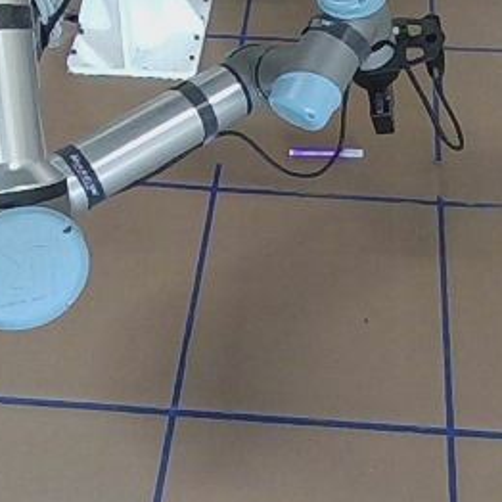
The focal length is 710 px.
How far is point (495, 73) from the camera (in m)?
1.423
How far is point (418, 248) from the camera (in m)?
1.186
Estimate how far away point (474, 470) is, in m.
0.977
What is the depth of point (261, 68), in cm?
86.9
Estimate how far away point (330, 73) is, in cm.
80.5
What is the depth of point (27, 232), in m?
0.608
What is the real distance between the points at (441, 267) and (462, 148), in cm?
26.0
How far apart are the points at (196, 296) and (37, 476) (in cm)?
34.0
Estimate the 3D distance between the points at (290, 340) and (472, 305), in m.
0.294
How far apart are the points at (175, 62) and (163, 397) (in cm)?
68.8
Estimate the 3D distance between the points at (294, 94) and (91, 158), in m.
0.240
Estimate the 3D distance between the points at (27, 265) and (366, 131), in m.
0.830
